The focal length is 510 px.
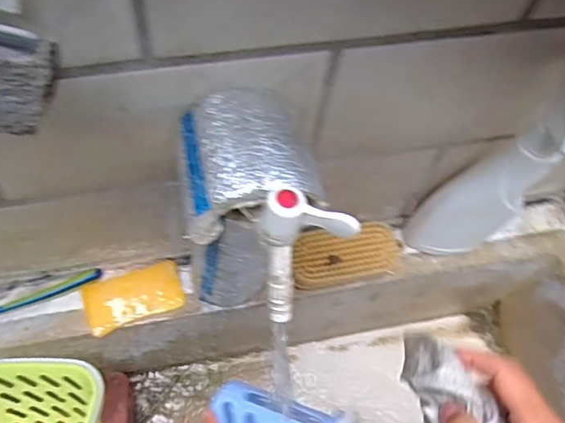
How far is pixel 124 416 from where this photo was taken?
0.615 m

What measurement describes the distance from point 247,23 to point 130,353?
1.437ft

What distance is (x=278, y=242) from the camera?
0.335m

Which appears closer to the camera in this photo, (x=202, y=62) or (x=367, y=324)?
(x=202, y=62)

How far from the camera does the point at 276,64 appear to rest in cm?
36.5

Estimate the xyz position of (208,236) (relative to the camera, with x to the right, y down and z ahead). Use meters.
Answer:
(-0.053, 0.018, 0.360)

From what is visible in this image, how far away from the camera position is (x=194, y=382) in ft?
2.279

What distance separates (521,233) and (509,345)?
0.201 metres

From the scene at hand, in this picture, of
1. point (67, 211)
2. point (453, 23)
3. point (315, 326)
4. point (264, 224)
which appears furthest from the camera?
point (315, 326)

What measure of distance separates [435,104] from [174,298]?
325mm

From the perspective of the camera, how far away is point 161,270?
0.559 metres

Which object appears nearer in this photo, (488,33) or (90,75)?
(90,75)

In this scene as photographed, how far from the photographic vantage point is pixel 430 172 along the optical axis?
549mm

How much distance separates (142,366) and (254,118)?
449mm

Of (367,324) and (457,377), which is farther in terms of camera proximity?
(367,324)

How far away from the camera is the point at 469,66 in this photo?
421mm

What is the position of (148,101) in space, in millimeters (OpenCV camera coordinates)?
(-95, -78, 361)

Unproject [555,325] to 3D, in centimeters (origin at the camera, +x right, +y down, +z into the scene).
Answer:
(33.6, 14.2, 65.4)

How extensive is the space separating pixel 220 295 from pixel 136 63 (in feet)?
0.909

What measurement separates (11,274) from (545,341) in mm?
656

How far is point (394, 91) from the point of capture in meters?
0.417

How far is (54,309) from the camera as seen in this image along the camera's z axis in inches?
21.21

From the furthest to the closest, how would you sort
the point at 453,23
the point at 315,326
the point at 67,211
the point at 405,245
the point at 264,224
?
1. the point at 315,326
2. the point at 405,245
3. the point at 67,211
4. the point at 453,23
5. the point at 264,224
